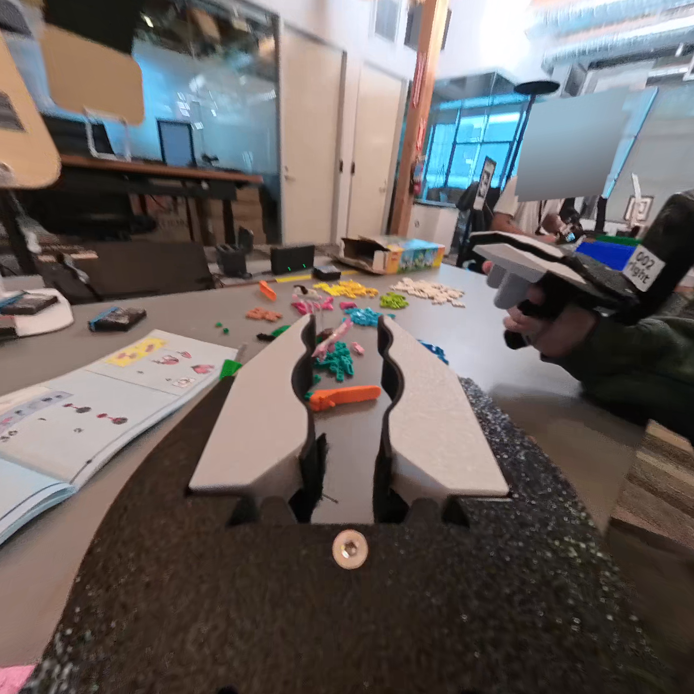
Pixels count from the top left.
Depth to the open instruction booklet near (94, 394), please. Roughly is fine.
The camera's distance to the open instruction booklet near (94, 394) comes out to 0.26m.
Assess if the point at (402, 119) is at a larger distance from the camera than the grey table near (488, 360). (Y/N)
Y
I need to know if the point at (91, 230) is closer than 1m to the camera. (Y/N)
N
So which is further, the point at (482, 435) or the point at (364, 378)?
Measured from the camera, the farther of the point at (482, 435) and the point at (364, 378) is the point at (364, 378).
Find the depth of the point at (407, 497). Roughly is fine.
From the look of it, the point at (407, 497) is 0.07m from the camera.
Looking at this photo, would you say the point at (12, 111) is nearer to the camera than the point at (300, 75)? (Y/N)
Y
